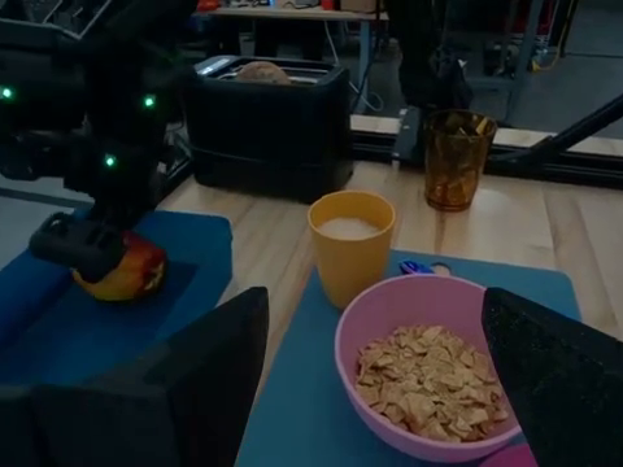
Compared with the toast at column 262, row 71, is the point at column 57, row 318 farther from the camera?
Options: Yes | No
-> No
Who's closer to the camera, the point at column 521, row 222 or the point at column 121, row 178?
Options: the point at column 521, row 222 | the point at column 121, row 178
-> the point at column 121, row 178
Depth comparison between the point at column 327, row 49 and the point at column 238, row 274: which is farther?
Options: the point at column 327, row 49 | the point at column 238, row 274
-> the point at column 327, row 49
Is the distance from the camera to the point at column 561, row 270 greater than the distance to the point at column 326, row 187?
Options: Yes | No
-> No
